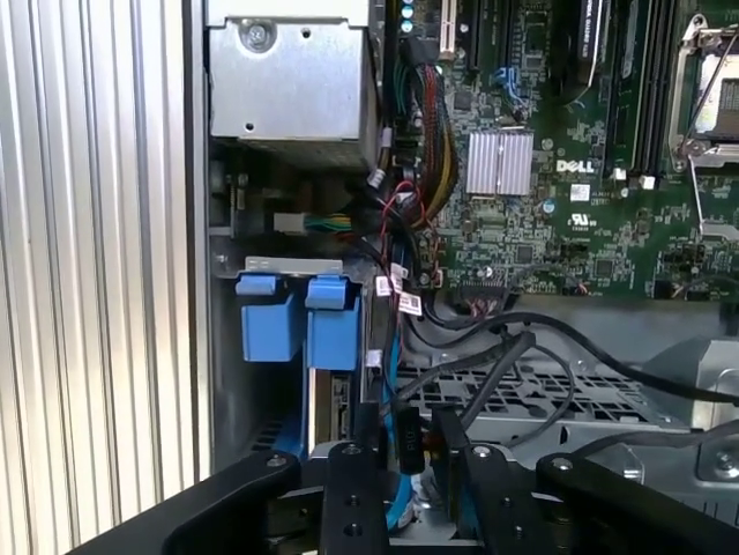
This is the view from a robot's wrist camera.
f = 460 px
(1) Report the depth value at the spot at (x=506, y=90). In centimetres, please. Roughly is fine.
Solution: about 31 centimetres
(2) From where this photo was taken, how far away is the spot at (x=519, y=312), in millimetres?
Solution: about 335 millimetres
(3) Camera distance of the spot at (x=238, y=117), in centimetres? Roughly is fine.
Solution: about 19 centimetres
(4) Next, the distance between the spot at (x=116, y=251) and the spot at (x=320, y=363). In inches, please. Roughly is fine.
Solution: about 10 inches
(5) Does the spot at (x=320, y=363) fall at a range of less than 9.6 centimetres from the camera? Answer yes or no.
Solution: no
